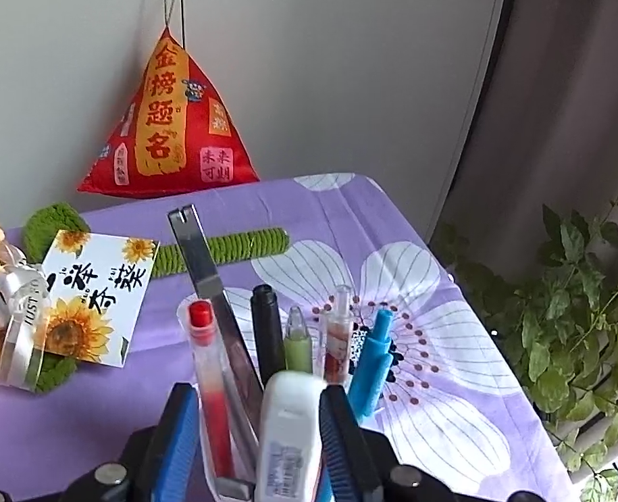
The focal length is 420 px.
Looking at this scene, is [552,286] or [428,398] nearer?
[428,398]

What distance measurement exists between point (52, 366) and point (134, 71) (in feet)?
1.316

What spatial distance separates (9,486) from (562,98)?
869 mm

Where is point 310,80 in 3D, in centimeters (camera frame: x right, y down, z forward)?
(0.7, -25.3, 58.1)

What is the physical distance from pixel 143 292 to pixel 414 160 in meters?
0.624

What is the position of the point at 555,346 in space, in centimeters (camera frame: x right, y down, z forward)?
(34.5, 12.1, 49.0)

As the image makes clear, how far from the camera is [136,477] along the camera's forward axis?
0.070 metres

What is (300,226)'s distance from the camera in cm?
38.2

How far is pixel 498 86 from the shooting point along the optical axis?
73.4 centimetres

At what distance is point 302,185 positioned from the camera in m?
0.428

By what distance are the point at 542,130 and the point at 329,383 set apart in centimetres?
71.4

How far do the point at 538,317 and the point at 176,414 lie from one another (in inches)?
19.10

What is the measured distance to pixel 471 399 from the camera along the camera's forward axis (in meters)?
0.270

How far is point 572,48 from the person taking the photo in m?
0.543

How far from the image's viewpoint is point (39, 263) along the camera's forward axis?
26.6 cm

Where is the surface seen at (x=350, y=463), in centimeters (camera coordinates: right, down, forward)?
(1.0, 4.5, 8.0)

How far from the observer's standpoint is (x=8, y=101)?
411 millimetres

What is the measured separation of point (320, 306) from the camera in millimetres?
315

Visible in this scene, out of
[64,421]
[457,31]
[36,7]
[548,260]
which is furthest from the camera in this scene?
[457,31]

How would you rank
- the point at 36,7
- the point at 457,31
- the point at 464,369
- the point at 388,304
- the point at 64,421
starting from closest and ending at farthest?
the point at 64,421, the point at 464,369, the point at 388,304, the point at 36,7, the point at 457,31

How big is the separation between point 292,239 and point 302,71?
323 millimetres

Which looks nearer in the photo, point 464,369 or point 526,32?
point 464,369

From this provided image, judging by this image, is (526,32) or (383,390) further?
(526,32)
